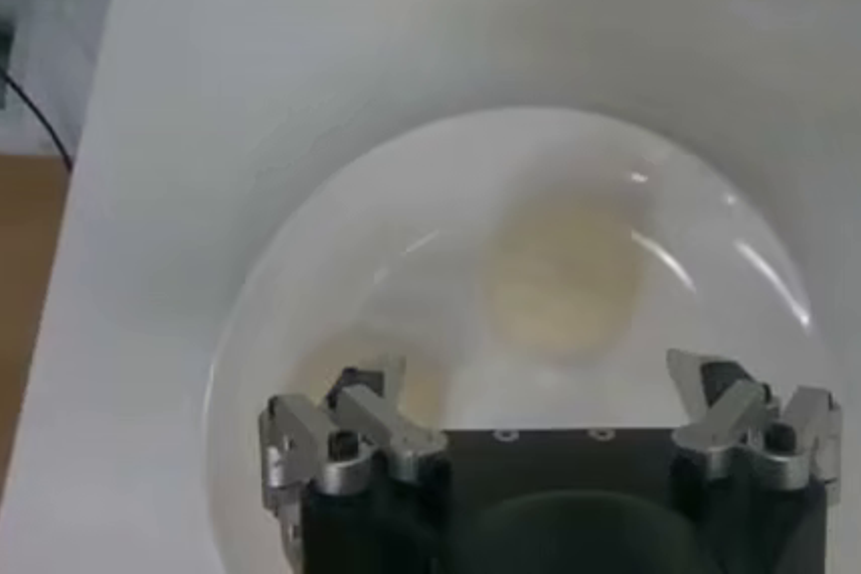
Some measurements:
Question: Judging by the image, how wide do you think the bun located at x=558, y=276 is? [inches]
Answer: 3.2in.

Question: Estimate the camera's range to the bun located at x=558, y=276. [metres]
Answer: 0.349m.

